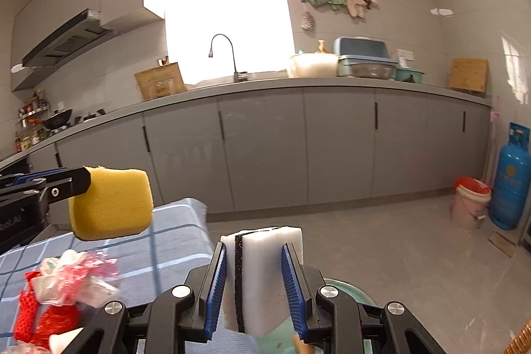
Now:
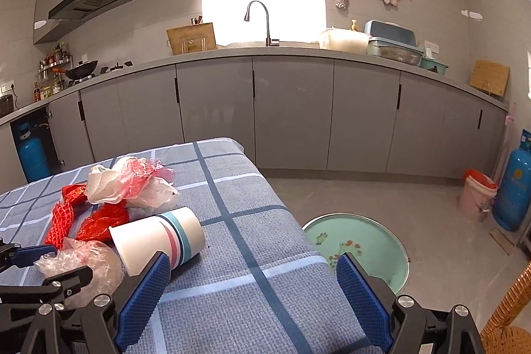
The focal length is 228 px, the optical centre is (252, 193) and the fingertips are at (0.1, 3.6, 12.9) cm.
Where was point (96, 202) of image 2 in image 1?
[44, 303]
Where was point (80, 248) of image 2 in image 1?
out of view
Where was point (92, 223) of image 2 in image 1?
[47, 318]
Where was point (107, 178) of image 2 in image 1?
[47, 284]
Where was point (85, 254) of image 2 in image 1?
out of view
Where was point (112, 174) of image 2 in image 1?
[51, 280]
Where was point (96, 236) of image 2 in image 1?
[51, 332]
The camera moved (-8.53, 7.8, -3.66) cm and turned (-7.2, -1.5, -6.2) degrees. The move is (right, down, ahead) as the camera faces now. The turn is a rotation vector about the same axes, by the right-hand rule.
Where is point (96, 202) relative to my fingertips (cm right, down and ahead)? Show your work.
Match in image 1: (44, 303)
Lens distortion: too large to triangulate
Depth by eye ≈ 23.3 cm
Right of the camera ≈ -19.3 cm
Down from the camera ≈ 1.2 cm
Offset = (right, down, depth) − fingertips = (-19.3, 1.2, 23.3) − (0.1, 3.6, 12.9) = (-19.4, -2.4, 10.4) cm
Between the fingers? no
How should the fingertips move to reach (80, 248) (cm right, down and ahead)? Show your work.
Match in image 1: out of view, so can't triangulate
Depth by eye ≈ 16.0 cm
Right of the camera ≈ -15.8 cm
Down from the camera ≈ 5.1 cm
Offset = (right, down, depth) − fingertips = (-15.8, 5.1, 16.0) − (0.1, 3.6, 12.9) = (-15.9, 1.5, 3.1) cm
Between the fingers? no
